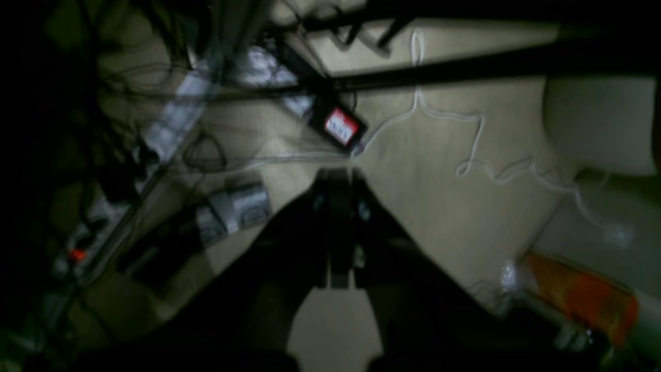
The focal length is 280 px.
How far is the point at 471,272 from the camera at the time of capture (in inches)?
48.48

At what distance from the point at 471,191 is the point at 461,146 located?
19.7cm

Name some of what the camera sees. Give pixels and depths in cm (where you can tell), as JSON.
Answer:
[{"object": "white cord", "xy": [477, 138]}, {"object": "red-labelled box", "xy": [341, 127], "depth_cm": 68.5}]

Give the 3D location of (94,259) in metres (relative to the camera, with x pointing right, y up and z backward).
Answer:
(-0.481, -0.141, -0.552)

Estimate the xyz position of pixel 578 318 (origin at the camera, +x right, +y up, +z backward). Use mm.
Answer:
(1033, -553, -1179)

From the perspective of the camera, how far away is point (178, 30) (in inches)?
22.51

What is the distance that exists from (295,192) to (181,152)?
296 mm

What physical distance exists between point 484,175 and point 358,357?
84.3cm

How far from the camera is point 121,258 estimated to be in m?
0.640

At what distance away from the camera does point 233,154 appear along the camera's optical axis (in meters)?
0.695

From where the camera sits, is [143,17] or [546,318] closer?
[143,17]

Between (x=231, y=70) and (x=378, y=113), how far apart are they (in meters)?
0.419

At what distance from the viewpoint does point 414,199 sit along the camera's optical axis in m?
0.977

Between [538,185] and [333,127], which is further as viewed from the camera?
[538,185]

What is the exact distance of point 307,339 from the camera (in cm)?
93.7

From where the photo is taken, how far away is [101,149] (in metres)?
0.578

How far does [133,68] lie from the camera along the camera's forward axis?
0.566 metres

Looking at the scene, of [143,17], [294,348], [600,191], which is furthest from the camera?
[600,191]
